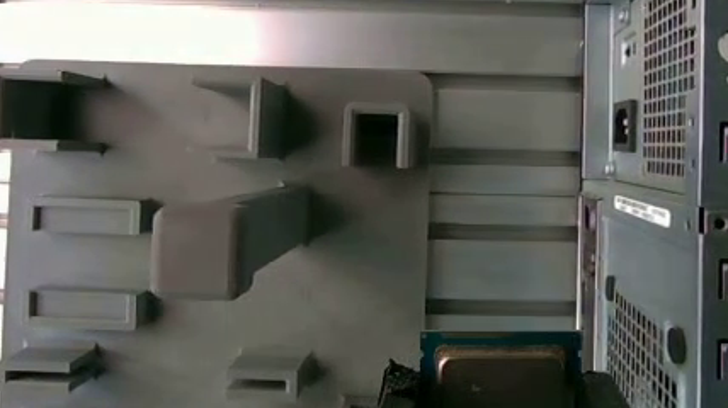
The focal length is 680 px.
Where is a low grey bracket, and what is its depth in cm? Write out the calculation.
Position in the image: (211, 245)
Edge pixels: (223, 200), (238, 295)
Apparent size = sqrt((238 - 223)^2 + (295 - 200)^2) = 96 px
Actual size: about 3.0 cm
Depth = focal length * actual size / apparent size = 680 * 3.0 / 96 = 21.2 cm
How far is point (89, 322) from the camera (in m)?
0.333
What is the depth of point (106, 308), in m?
0.335
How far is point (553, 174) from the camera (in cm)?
35.7
